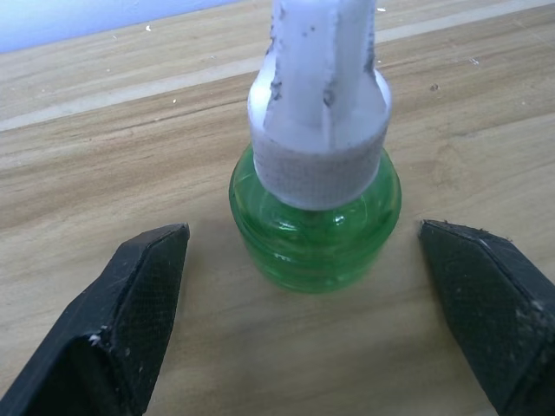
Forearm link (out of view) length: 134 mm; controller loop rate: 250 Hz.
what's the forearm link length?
The forearm link is 134 mm long.
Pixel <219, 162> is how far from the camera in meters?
~0.13m.
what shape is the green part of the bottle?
It's rounded, with a circular outline.
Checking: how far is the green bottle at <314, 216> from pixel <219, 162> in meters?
~0.07m.
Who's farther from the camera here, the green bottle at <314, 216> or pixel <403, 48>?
Pixel <403, 48>.
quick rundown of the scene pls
A green bottle with a white top stands on a light wood-grain surface, between two dark gripper fingers. Small bits of debris are scattered on the surface, and there's a pale bluish area at the top left.
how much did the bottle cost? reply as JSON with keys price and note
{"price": null, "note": "can't tell the price from the photo"}
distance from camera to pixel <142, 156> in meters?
~0.14m.
